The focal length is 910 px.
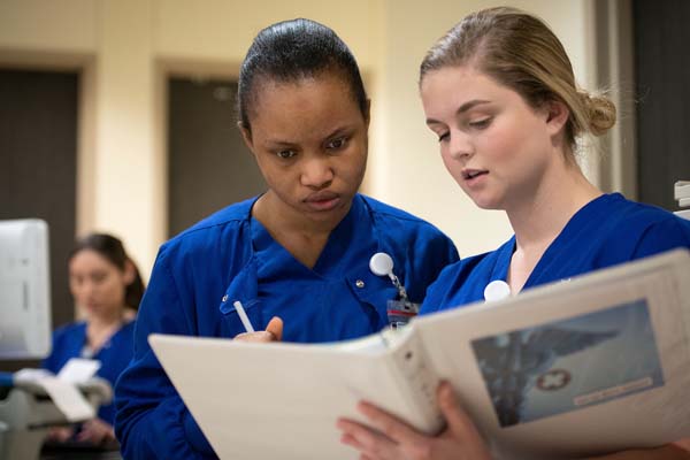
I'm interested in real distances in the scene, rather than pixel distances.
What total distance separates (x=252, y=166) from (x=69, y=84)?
3.55 feet

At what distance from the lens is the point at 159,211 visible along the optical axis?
15.7ft

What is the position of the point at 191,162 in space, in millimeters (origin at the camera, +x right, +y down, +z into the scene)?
(-850, -372, 5035)

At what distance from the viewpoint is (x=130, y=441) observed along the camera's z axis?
1359 mm

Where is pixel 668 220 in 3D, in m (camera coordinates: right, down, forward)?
(0.36, -0.01, 1.02)

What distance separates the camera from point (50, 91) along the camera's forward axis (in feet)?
16.2

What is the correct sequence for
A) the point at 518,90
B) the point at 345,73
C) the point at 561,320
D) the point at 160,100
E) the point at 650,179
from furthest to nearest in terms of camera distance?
the point at 160,100 → the point at 650,179 → the point at 345,73 → the point at 518,90 → the point at 561,320

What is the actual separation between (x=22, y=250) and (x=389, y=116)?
141cm

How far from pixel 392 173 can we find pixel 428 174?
16 centimetres

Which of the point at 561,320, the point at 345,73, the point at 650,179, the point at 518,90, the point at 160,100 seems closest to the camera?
the point at 561,320

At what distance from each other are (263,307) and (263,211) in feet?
0.57

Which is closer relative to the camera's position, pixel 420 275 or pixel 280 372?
pixel 280 372

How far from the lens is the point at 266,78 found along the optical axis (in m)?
1.33

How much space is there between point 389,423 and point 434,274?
584 mm

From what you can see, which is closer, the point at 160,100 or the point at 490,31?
the point at 490,31

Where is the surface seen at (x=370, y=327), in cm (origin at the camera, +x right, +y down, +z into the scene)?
(4, 15, 137)

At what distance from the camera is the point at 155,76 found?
4793 mm

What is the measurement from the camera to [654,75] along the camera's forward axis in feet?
8.06

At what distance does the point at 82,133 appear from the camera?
4.87m

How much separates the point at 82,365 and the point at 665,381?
331 cm

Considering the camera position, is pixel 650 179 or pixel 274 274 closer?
pixel 274 274

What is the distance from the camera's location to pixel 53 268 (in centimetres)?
505

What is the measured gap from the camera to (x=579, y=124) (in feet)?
3.85
